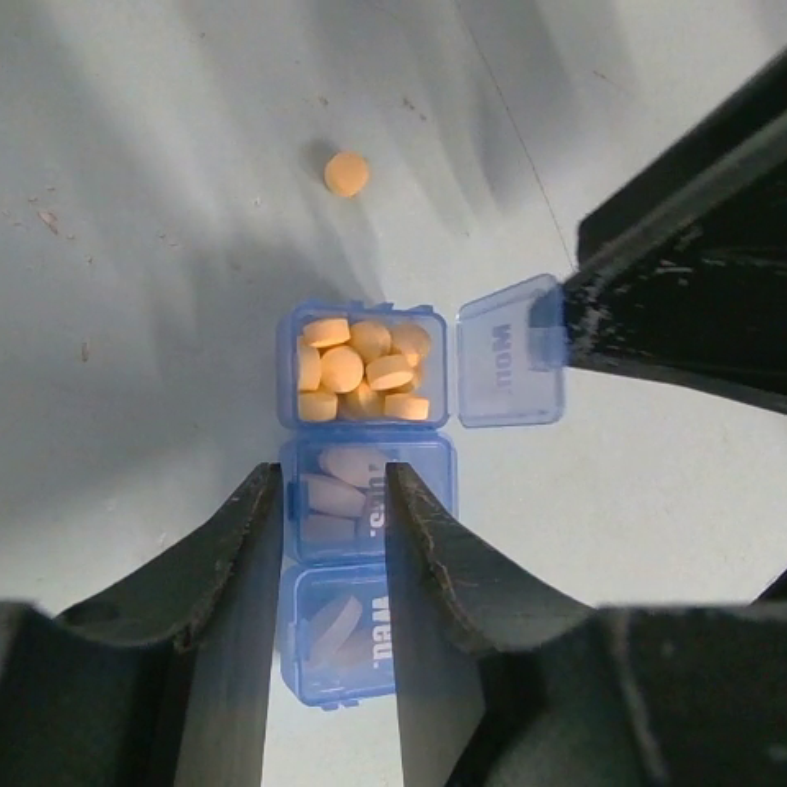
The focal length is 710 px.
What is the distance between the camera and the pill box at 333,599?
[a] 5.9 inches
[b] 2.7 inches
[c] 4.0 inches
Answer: a
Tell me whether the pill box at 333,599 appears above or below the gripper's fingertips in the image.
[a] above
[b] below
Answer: b
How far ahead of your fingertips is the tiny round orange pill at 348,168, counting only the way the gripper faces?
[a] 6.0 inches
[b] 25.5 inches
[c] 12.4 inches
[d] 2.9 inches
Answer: d
